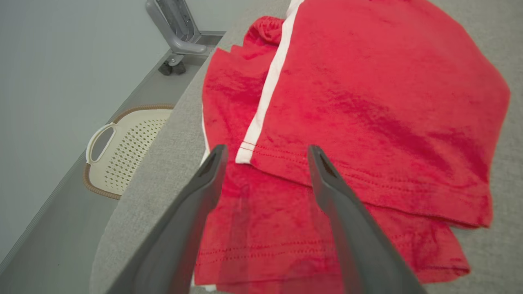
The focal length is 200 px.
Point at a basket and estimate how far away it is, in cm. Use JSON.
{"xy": [137, 125], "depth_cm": 56.1}
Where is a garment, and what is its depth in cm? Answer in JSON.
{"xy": [367, 81], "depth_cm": 13.3}
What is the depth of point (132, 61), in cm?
65.3
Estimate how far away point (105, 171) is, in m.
0.501
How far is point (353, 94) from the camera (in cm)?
13.5
